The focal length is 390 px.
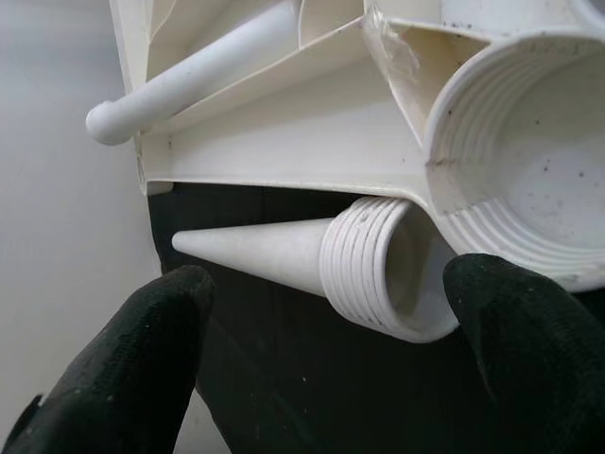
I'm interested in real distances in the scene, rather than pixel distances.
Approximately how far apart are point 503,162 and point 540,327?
57mm

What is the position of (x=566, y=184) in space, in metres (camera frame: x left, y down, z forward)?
(-0.071, -0.011, 0.104)

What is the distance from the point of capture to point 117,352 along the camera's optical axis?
0.063 meters

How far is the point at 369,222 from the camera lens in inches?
4.87

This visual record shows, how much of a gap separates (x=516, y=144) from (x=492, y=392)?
0.066 meters

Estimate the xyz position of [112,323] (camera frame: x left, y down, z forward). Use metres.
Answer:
(0.036, 0.018, 0.071)

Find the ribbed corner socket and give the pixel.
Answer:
[510, 161]

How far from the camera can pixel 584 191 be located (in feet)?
0.333

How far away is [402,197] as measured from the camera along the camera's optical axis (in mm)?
118

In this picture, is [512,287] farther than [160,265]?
No

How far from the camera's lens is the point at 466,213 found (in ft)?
0.358

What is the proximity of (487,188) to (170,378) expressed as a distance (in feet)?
0.315

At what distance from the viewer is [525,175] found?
109 mm

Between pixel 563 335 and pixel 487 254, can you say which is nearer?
pixel 563 335

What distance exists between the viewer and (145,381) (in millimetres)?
65

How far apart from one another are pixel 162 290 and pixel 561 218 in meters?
0.105

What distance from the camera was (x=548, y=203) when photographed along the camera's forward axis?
107mm

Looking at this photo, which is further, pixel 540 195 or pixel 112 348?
pixel 540 195
